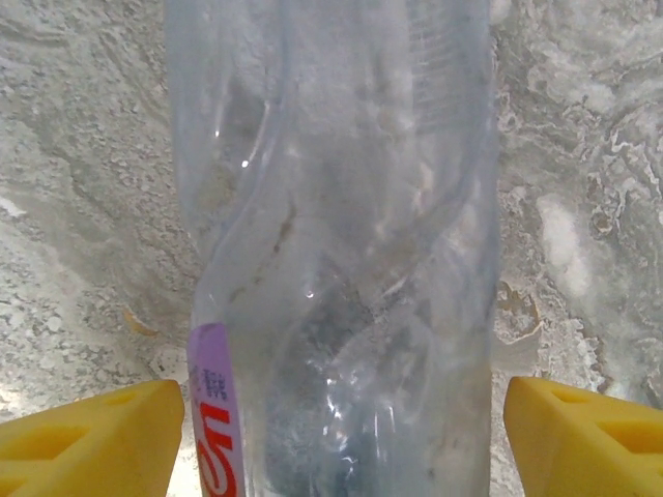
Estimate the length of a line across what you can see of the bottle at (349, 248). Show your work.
True size ≈ 8.2 cm
Endpoints: (197, 248), (497, 248)
Apparent size = 497 − 197 = 300 px
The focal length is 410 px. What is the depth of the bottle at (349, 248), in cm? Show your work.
Distance from the camera = focal length × true size ÷ apparent size = 410 × 8.2 ÷ 300 = 11.2 cm
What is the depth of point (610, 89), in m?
0.12
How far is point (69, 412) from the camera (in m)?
0.07
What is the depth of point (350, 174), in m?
0.10
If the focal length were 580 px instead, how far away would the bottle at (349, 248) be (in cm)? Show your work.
Distance from the camera = focal length × true size ÷ apparent size = 580 × 8.2 ÷ 300 = 15.9 cm
